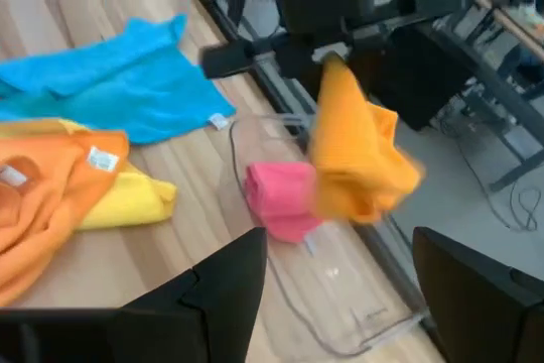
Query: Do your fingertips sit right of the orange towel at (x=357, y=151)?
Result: no
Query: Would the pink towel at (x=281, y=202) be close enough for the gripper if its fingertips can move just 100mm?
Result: no
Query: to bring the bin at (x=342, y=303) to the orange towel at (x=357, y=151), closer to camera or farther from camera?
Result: closer
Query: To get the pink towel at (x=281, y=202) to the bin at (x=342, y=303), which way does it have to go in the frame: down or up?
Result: down
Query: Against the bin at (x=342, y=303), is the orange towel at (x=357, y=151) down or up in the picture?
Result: up
